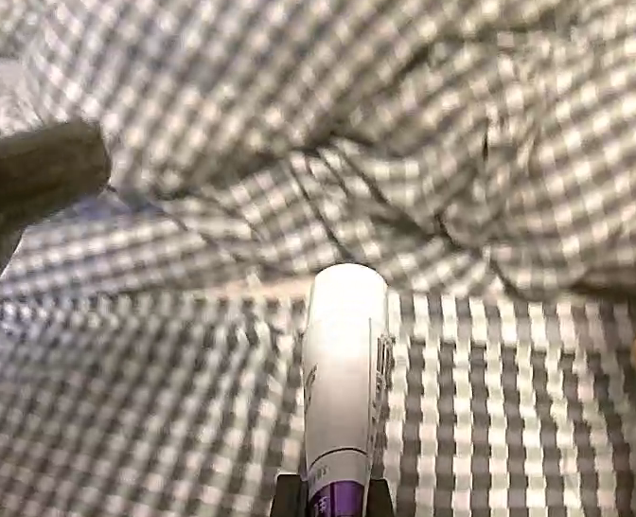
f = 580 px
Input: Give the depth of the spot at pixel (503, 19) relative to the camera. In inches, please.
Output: 12.3
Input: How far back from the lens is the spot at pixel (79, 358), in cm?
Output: 39.2
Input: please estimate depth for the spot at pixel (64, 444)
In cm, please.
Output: 32.9
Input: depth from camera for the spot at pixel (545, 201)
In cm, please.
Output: 31.8
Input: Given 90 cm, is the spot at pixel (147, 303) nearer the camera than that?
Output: yes
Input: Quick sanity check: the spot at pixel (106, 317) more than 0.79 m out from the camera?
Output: no
